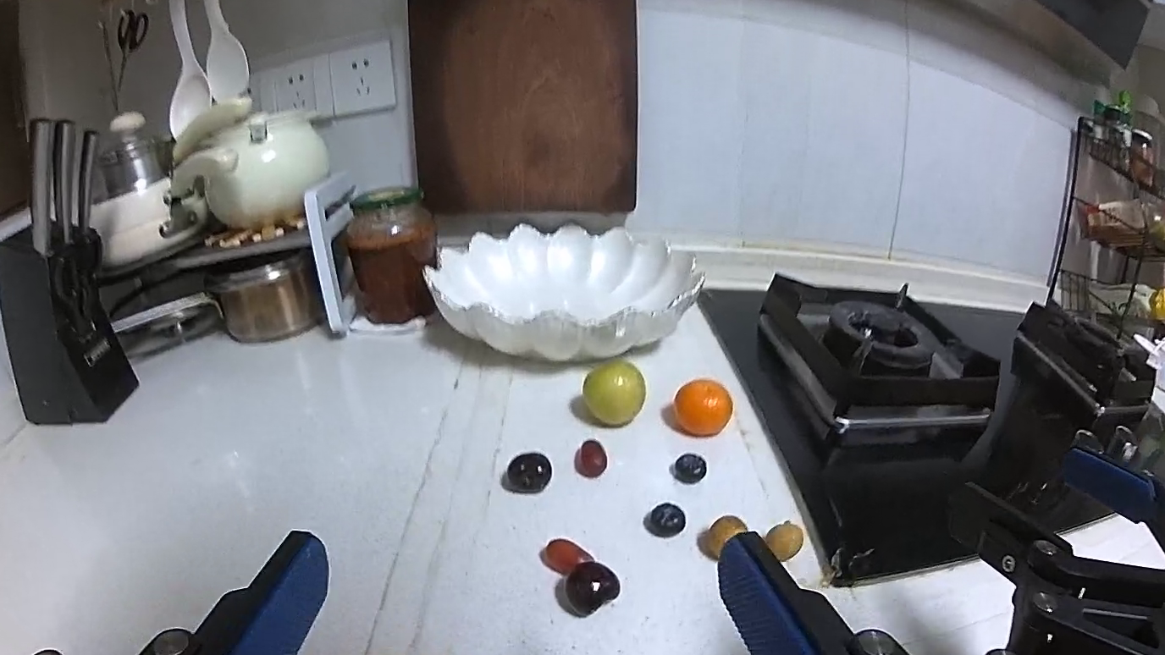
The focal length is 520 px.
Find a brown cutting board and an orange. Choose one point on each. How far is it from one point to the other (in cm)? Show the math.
Brown cutting board: pixel (521, 25), depth ≈ 48.9 cm
Orange: pixel (704, 407), depth ≈ 36.4 cm
Difference in the image plane ≈ 45.1 cm
Depth difference = 48.9 - 36.4 = 12.5 cm
Straight-line distance = sqrt(difference in the image plane^2 + depth difference^2) = sqrt(45.1^2 + 12.5^2) = 46.8 cm
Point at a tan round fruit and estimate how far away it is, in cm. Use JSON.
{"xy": [789, 536], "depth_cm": 26.6}
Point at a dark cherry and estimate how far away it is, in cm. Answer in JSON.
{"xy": [592, 583], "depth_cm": 25.1}
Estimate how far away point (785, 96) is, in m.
0.523
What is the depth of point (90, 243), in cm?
37.6
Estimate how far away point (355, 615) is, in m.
0.259
